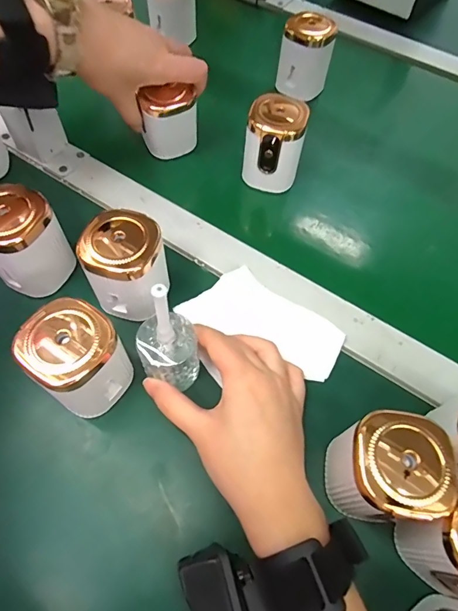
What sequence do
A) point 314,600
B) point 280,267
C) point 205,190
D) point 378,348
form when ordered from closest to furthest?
point 314,600 → point 378,348 → point 280,267 → point 205,190

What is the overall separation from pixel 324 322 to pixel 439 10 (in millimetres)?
661

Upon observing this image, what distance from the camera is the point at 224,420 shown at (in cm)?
24.0

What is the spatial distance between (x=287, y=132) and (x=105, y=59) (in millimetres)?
159

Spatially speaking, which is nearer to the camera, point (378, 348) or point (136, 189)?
point (378, 348)

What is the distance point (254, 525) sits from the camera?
0.216m

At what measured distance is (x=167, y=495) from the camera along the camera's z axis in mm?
268

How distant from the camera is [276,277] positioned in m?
0.349

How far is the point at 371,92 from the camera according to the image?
0.704m

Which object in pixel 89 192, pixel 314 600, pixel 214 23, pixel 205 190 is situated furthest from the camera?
pixel 214 23

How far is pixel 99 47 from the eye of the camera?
0.297m

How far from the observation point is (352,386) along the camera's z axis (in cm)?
30.0

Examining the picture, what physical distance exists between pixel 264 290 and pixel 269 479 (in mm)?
160

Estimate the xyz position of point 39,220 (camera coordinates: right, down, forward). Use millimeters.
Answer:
(-136, -61, 285)

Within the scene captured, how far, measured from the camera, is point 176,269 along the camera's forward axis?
355mm

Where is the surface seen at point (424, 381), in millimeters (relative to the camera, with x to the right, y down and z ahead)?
(151, 59, 307)

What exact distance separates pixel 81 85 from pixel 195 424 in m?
0.459

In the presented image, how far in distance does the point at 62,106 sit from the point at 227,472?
0.491 meters

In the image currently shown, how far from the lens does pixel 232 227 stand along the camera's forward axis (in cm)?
48.1

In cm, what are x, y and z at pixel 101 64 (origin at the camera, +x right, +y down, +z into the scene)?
(-9.9, -18.6, 30.6)

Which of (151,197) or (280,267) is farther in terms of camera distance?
(151,197)

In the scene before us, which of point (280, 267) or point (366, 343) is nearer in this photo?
point (366, 343)

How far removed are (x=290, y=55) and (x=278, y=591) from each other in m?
0.504
